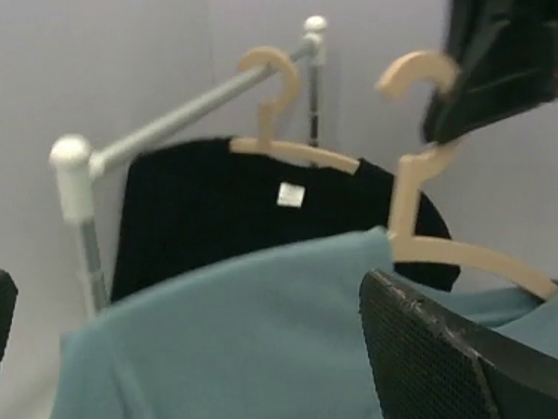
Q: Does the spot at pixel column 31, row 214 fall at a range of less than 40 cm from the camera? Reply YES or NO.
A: NO
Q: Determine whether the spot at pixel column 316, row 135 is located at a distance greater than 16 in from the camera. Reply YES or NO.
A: YES
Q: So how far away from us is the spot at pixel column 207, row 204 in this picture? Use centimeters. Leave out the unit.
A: 79.5
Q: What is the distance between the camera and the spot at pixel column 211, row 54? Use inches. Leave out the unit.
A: 38.5
